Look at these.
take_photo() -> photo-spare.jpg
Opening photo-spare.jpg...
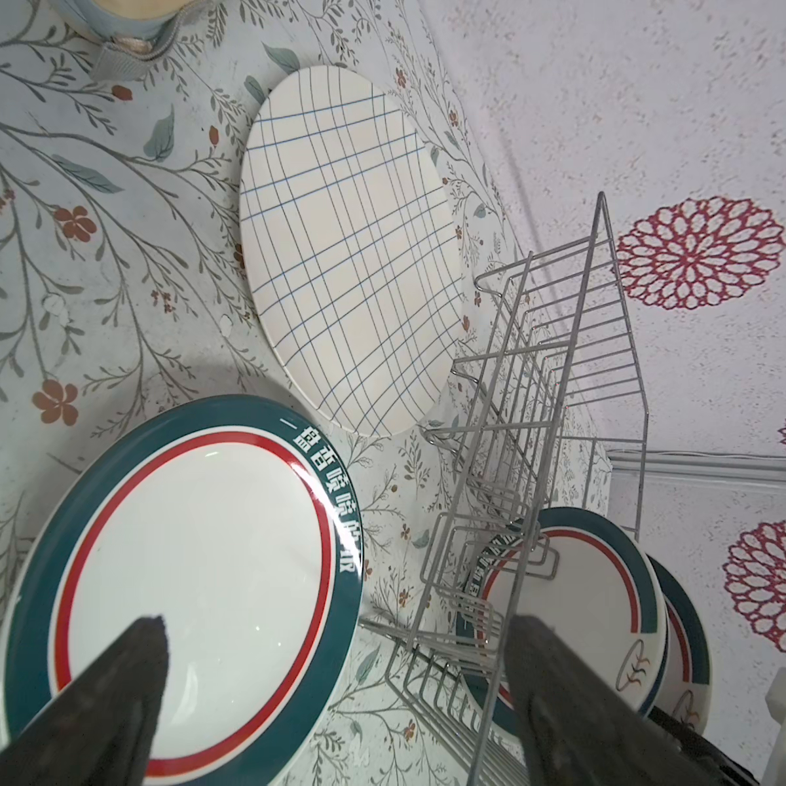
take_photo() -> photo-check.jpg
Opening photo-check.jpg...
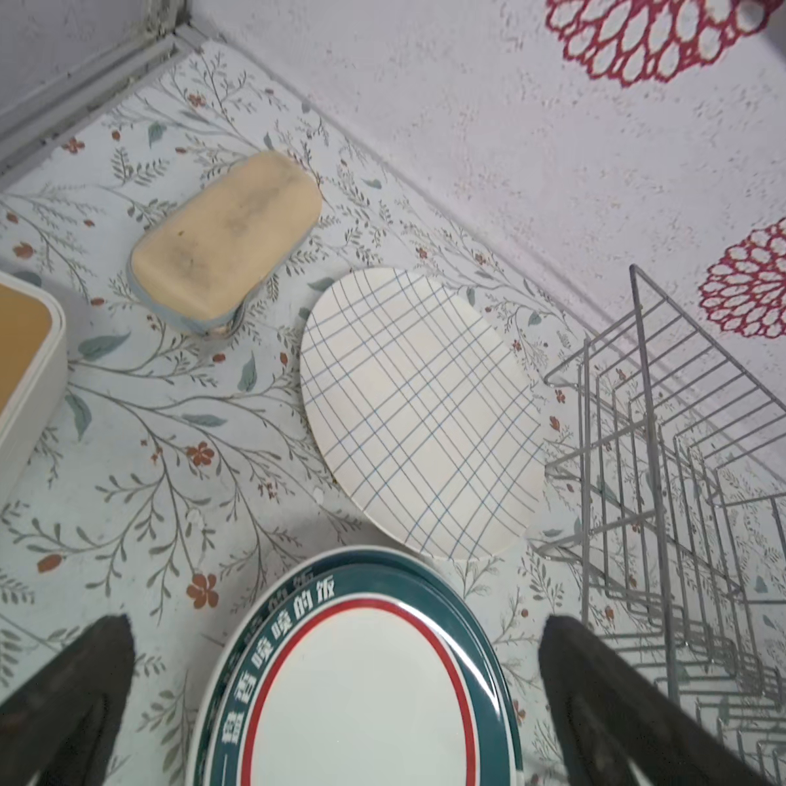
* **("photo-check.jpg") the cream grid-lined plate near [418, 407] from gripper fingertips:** 11.5 inches
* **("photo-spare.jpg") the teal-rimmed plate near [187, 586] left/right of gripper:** Left
